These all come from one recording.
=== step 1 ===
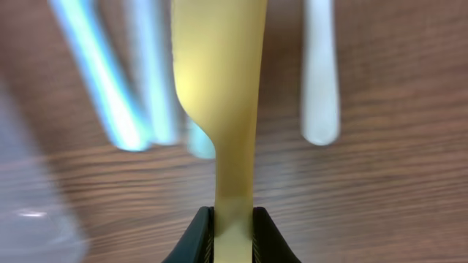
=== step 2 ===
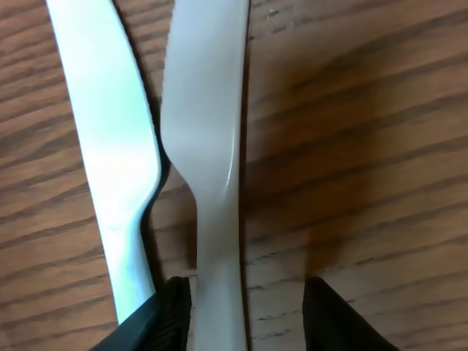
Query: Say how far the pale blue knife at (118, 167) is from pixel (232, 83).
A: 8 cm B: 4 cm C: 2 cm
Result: B
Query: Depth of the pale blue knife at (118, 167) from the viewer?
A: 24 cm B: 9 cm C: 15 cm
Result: B
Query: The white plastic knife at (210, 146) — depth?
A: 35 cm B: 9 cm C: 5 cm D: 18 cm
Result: B
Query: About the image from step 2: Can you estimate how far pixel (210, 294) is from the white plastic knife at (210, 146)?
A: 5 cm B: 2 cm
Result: A
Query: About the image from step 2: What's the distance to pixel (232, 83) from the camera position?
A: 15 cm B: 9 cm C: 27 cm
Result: B
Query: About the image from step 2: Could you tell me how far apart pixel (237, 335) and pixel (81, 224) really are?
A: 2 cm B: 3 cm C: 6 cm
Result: C
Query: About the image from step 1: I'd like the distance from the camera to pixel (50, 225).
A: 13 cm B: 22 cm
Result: B
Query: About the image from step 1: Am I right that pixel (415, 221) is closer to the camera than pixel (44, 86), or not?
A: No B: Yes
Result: A
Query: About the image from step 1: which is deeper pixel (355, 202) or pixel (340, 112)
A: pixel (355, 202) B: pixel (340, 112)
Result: A
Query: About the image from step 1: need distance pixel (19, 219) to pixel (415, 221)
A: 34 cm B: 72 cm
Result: A
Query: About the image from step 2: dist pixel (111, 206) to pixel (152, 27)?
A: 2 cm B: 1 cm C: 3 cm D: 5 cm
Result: D
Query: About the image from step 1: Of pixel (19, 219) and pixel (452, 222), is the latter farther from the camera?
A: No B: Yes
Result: A
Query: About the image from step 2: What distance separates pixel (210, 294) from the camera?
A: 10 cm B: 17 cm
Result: A
